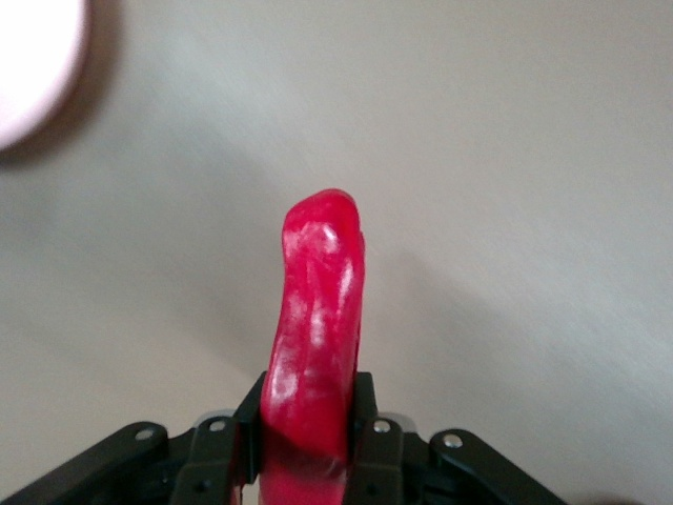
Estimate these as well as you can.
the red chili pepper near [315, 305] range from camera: 116 millimetres
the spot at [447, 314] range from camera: 261 millimetres
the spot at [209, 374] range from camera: 285 millimetres
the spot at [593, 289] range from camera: 249 millimetres
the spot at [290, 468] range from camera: 119 millimetres
